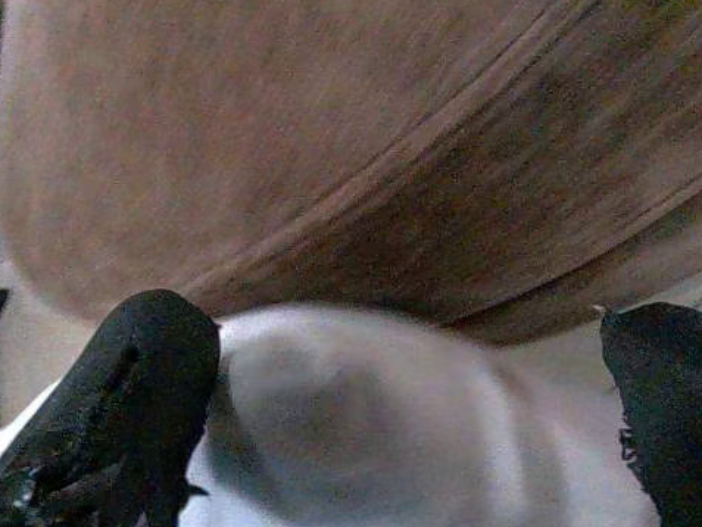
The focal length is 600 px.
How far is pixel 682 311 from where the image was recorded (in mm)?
90

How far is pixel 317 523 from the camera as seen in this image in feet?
0.328

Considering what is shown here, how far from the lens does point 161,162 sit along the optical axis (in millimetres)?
183

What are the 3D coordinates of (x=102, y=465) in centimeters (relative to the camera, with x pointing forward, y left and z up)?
(6.4, 2.7, -2.2)

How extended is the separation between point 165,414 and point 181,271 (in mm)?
128

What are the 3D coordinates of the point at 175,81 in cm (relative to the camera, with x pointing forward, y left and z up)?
(16.3, 4.7, 4.9)

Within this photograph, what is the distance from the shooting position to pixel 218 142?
0.167 metres

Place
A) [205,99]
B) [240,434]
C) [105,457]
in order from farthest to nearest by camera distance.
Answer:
[205,99]
[240,434]
[105,457]

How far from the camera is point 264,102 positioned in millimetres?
153

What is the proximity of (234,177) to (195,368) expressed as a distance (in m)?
0.093

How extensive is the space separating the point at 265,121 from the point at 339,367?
8.0 cm

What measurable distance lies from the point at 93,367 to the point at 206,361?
0.062ft

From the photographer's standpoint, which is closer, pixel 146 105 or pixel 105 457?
pixel 105 457

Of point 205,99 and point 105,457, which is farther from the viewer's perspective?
point 205,99

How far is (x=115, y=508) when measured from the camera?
6.4 centimetres

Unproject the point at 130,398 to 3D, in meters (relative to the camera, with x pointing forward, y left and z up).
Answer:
(0.071, 0.026, -0.016)

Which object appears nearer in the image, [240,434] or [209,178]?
[240,434]

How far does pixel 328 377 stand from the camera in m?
0.099

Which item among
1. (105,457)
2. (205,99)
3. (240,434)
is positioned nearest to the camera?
(105,457)

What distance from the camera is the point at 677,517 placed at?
3.09 inches

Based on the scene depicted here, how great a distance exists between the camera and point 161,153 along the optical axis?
0.181m

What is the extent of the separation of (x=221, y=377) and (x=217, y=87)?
91mm
